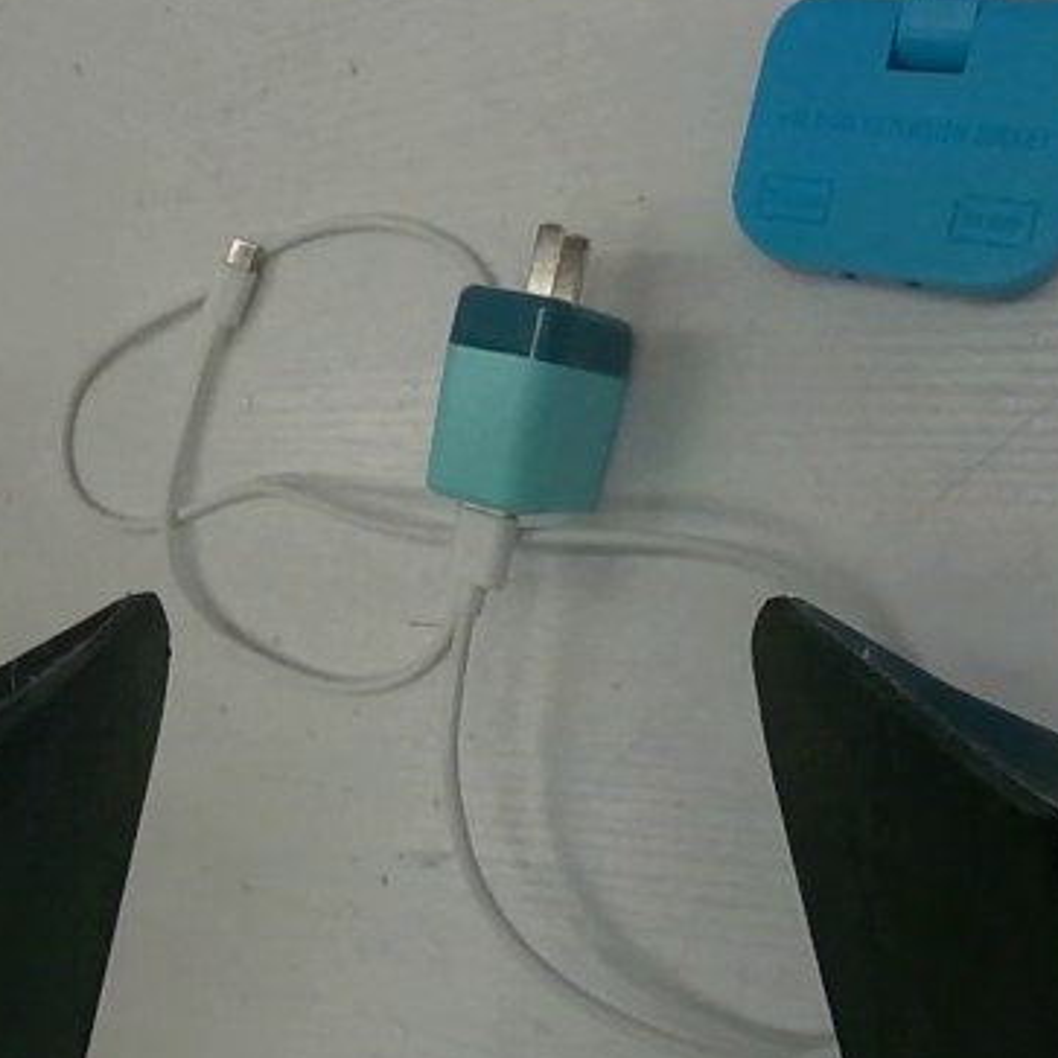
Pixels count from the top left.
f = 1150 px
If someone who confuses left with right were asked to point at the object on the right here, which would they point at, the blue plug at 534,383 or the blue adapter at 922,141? the blue plug
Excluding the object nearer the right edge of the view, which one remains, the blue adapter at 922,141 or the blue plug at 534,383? the blue plug
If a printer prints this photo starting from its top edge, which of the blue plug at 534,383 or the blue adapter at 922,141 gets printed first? the blue adapter
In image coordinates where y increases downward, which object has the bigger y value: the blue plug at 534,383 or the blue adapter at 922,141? the blue plug
